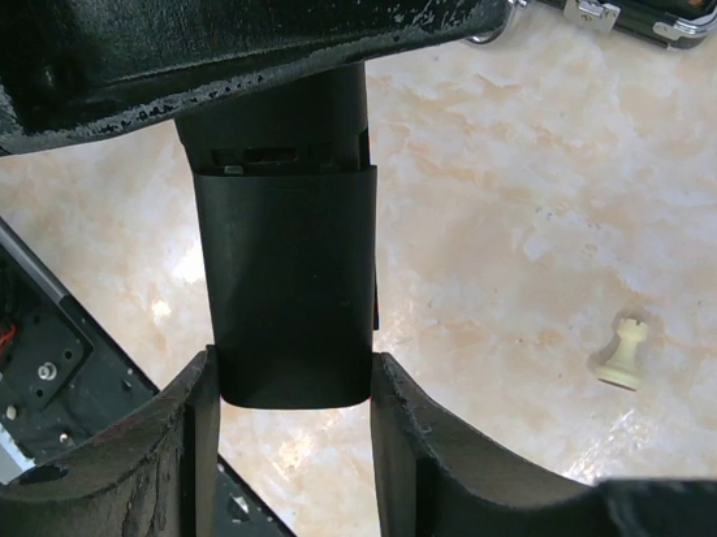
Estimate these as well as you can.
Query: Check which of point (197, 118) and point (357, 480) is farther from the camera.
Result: point (357, 480)
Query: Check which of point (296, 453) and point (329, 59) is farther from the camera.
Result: point (296, 453)
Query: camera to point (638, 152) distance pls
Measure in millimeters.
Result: 341 millimeters
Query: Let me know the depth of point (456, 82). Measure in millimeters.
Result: 365 millimeters
